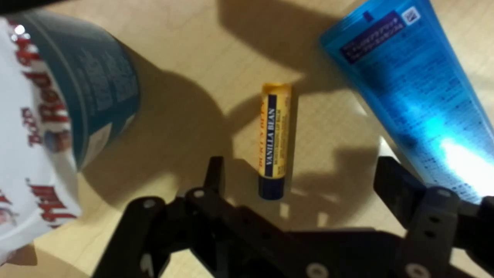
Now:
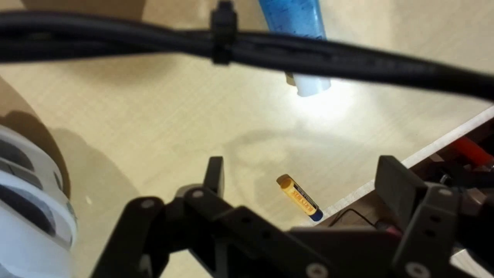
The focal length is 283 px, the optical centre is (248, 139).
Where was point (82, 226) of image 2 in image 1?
out of view
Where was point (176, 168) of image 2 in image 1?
out of view
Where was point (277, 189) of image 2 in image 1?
out of view
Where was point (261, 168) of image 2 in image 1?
out of view
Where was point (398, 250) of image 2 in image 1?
on the gripper
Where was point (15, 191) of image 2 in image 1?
out of view
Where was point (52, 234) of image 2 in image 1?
out of view
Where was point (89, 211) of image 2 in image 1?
out of view
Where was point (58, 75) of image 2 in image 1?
hidden
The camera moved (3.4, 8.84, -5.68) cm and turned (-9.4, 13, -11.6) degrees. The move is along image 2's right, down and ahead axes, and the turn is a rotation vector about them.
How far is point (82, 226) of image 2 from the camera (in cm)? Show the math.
Match in image 1: out of view, so can't triangulate
Depth by eye ≈ 32.7 cm
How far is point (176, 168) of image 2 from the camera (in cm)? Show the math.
Match in image 1: out of view, so can't triangulate
Depth by eye ≈ 30.2 cm
